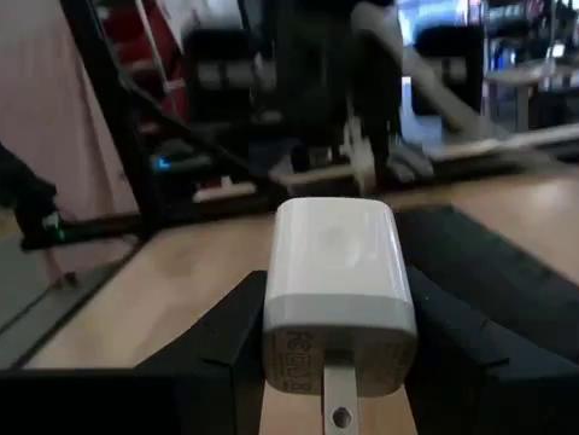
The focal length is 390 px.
- 3D distance between the white charger block at (332, 290) and point (325, 302): 3 millimetres
- closer: the white charger block at (332, 290) or point (414, 160): The white charger block at (332, 290)
- distance to point (396, 214) minus distance to point (325, 302): 383 millimetres
- 3D distance between point (507, 353) and point (246, 402): 44 millimetres
- estimated depth of point (306, 35): 230 millimetres
- point (475, 56) range from camera: 254 millimetres
